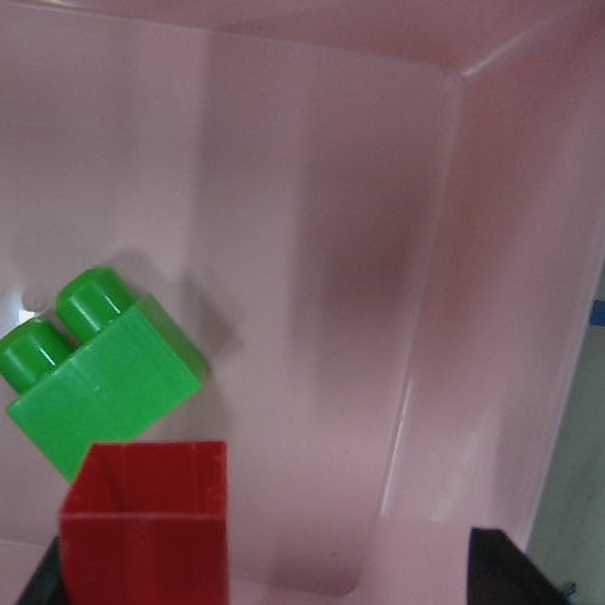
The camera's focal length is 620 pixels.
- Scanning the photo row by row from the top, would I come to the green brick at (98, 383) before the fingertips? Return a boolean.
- True
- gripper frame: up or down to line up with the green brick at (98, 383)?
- Up
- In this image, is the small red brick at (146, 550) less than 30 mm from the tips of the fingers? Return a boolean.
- False
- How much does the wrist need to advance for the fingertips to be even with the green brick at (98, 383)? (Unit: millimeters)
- ~64 mm
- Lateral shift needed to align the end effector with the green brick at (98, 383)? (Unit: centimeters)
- Left by 5.8 cm
